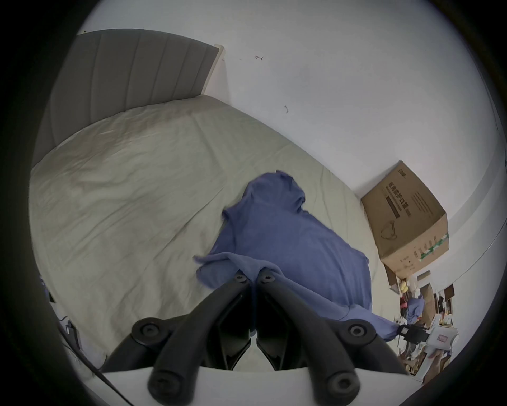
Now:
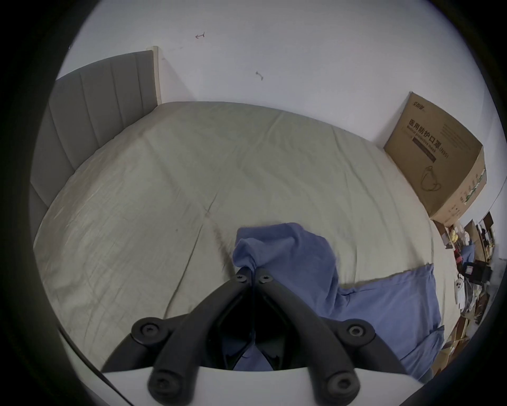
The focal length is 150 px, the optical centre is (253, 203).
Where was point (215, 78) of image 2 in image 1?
[253, 96]
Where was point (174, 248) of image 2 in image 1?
[208, 188]
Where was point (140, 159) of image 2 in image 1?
[189, 131]
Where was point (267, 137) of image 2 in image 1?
[274, 156]
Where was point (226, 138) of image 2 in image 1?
[248, 145]
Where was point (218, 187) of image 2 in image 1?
[239, 170]
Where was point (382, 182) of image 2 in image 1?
[343, 215]
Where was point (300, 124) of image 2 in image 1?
[299, 156]
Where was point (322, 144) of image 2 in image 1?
[308, 175]
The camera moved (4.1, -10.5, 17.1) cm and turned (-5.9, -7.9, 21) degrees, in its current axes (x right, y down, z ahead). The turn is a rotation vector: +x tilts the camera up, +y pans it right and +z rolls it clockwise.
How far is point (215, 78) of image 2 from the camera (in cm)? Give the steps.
Same point in image 1: (253, 96)
Lens distortion: too large to triangulate
Depth by eye: about 59.6 cm
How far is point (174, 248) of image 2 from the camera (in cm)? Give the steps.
Same point in image 1: (208, 188)
Lens distortion: too large to triangulate
Depth by eye: about 19.5 cm
